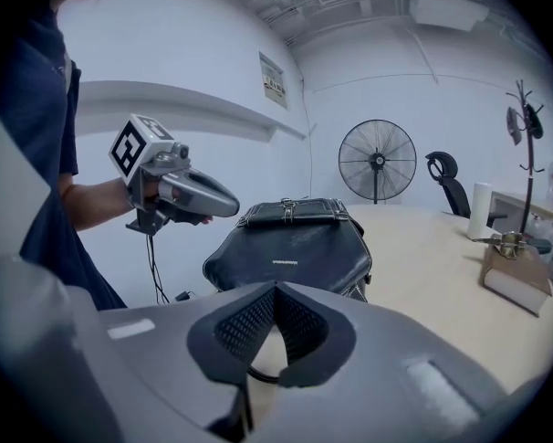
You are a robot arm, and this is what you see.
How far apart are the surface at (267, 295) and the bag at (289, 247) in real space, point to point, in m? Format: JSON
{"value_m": 0.119}
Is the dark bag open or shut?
The dark bag is shut.
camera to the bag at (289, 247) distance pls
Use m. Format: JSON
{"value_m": 0.209}
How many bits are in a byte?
Eight bits
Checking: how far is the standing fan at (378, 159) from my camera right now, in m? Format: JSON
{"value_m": 1.062}
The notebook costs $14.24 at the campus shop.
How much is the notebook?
$14.24
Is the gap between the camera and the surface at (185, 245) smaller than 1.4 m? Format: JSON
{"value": true}
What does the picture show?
A dark bag lies on a pale table in a white room, with a gripper in front and a person holding another gripper on the left.
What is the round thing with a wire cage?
A fan
